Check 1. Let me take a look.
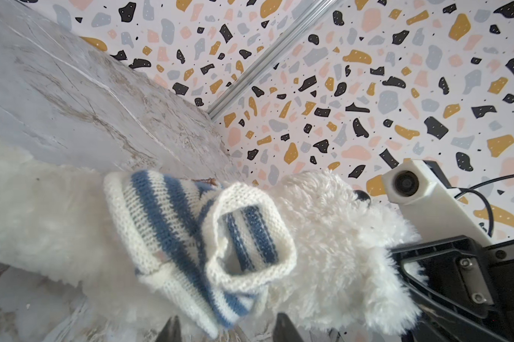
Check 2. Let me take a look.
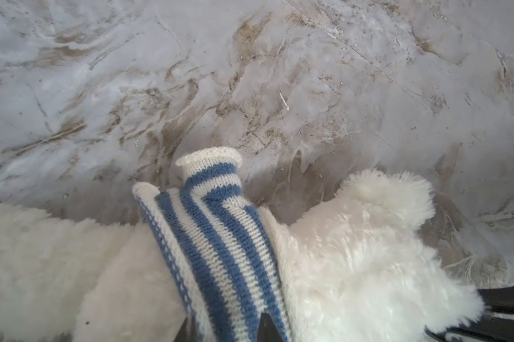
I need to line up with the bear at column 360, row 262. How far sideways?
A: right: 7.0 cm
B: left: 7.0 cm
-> A
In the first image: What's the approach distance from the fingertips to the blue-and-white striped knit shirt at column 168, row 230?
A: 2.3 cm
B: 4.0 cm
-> B
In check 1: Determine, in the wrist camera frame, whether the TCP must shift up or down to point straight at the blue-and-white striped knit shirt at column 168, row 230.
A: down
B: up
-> B
